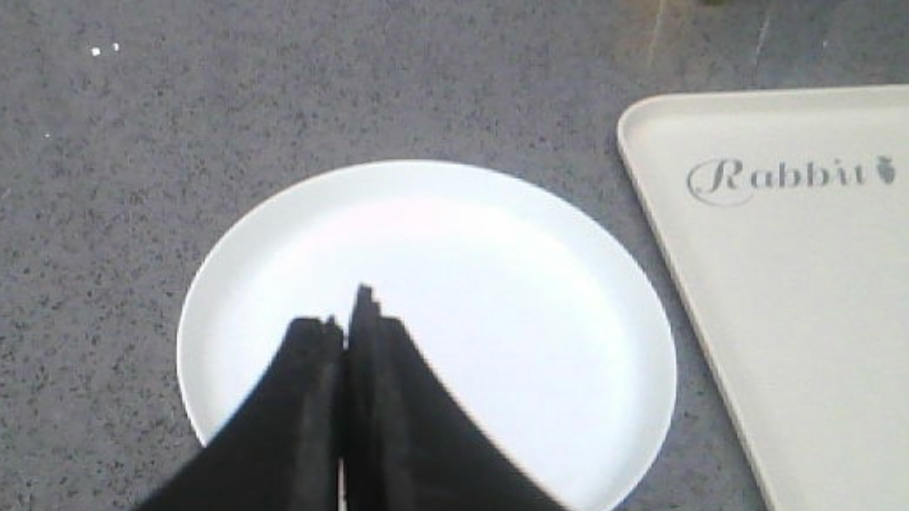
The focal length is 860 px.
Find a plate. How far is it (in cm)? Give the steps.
Pixel: (533, 315)
Opposite edges: (196, 274), (675, 373)
Size in the image = √((675 - 196)² + (373 - 274)²) = 489 px
Actual size ≈ 18.7 cm
Depth = focal length × actual size / size in the image = 860 × 18.7 / 489 = 32.9 cm
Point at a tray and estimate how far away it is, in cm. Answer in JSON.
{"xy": [775, 193], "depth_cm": 40.0}
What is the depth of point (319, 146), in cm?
44.0
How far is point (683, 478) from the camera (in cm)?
30.3
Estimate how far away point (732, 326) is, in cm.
34.6
